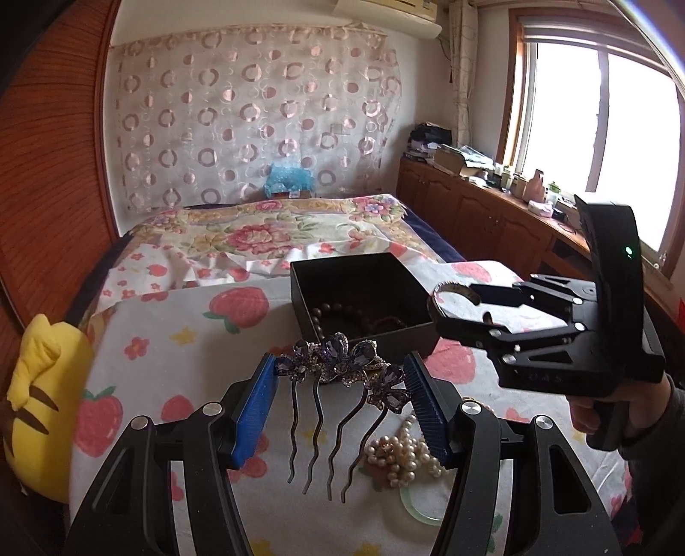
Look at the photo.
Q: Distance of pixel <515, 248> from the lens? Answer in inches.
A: Somewhere near 48.2 inches.
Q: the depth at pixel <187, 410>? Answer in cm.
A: Roughly 18.8 centimetres from the viewpoint.
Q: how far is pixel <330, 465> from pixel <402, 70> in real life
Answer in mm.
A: Close to 2465 millimetres.
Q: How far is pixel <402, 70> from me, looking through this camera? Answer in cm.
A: About 156.9 centimetres from the camera.
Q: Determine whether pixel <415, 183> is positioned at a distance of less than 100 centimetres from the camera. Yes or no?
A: no
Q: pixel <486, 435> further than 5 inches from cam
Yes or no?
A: no
